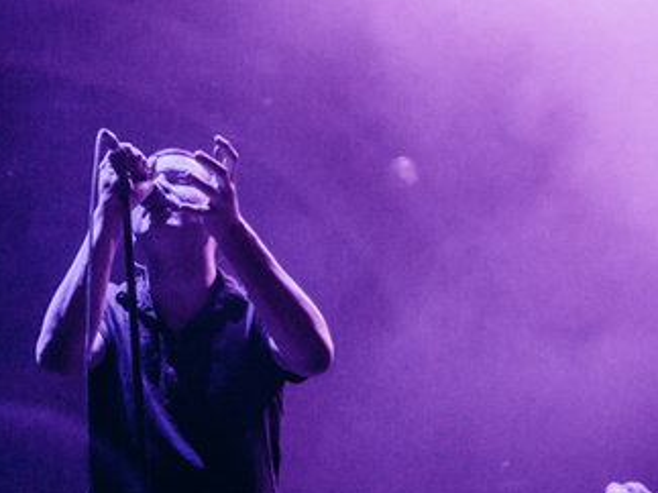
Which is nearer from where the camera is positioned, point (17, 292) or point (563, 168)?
point (17, 292)

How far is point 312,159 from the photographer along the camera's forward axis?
5180 millimetres

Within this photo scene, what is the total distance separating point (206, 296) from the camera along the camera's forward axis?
94.3 inches

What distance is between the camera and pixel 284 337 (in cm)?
224

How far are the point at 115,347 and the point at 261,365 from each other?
386 millimetres

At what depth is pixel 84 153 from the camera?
15.6ft

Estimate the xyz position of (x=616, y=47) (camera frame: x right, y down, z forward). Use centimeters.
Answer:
(168, -120, 539)

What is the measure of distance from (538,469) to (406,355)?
101 centimetres

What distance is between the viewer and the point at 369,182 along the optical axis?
5261 millimetres

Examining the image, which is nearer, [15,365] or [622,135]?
[15,365]

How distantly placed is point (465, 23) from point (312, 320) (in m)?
3.46

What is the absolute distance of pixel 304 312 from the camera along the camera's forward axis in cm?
222

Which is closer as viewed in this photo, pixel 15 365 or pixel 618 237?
pixel 15 365

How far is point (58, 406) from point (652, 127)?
3.87m

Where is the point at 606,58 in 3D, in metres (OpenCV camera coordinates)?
(1.62, -1.14, 5.41)

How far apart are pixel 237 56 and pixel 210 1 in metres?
0.36

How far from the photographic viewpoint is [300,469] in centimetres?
505

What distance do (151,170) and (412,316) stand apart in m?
3.34

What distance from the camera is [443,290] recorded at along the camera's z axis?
5409 mm

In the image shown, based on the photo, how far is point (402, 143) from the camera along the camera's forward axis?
5294mm

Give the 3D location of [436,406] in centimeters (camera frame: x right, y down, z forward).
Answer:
(60, 92, 533)
